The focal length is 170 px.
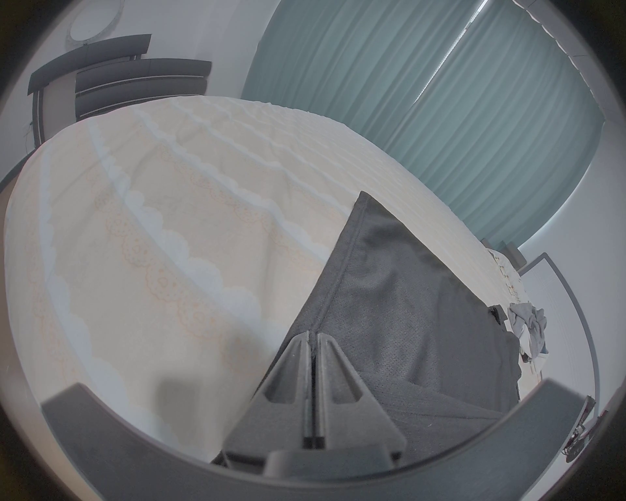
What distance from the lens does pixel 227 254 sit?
0.100 meters

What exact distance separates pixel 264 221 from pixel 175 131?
19.1 centimetres

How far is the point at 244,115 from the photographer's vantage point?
0.280 metres

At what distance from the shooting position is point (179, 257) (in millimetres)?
84

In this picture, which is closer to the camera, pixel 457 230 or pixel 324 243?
pixel 324 243

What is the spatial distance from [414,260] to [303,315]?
158 mm

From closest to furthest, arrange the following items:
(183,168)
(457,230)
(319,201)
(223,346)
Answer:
(223,346)
(183,168)
(319,201)
(457,230)

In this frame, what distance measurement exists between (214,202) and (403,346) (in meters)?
0.184

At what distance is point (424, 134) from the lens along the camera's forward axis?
1041 mm

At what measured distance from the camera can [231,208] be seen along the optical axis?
12.4 centimetres

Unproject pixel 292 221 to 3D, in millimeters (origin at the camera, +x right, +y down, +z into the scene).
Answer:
(-17, -25, 146)

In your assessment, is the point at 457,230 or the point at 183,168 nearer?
the point at 183,168

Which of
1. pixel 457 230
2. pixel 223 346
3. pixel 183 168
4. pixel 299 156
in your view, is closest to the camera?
pixel 223 346

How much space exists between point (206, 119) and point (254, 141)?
96mm

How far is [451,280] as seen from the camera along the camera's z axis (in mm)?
207

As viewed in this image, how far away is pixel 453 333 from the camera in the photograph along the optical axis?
141mm

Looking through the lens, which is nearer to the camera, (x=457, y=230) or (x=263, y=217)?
(x=263, y=217)

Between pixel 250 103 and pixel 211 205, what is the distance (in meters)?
0.435

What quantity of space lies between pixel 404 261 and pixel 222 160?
0.751ft

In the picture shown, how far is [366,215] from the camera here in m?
0.187

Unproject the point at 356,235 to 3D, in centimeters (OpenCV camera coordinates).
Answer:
(4.3, -1.5, 16.0)

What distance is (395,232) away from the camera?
197 mm

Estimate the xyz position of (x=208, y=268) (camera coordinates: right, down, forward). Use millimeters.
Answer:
(-60, 10, 90)
